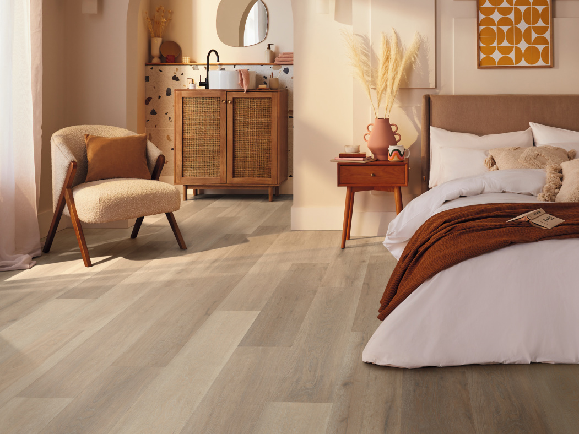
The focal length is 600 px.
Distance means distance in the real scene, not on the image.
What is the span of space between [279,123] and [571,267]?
4169 millimetres

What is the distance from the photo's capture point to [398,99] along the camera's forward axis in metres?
4.38

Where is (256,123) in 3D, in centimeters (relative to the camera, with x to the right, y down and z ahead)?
(-32, -93, 600)

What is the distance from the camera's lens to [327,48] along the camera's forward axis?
4.47m

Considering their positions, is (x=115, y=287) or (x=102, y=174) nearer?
(x=115, y=287)

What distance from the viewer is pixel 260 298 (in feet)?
9.70

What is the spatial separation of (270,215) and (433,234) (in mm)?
2970

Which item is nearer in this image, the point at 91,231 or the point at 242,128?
the point at 91,231

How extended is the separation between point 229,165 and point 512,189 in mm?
3433

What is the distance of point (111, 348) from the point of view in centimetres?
235

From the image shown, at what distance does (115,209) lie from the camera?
361 centimetres

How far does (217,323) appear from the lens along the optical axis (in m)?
2.61

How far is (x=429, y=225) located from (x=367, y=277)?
67cm

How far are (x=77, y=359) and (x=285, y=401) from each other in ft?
2.80

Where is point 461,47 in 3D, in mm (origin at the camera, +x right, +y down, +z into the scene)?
(1237, -1223, 4264)

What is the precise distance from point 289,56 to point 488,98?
2588mm

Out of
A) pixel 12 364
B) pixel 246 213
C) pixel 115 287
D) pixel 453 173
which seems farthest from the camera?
pixel 246 213

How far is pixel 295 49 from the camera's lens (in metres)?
4.53

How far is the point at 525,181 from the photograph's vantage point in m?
3.14

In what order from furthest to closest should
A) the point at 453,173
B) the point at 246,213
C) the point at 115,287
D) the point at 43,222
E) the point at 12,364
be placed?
the point at 246,213, the point at 43,222, the point at 453,173, the point at 115,287, the point at 12,364

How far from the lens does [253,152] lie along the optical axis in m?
6.05

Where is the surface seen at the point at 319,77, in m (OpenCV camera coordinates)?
(0.23, -1.05, 4.51)

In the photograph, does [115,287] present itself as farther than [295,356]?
Yes
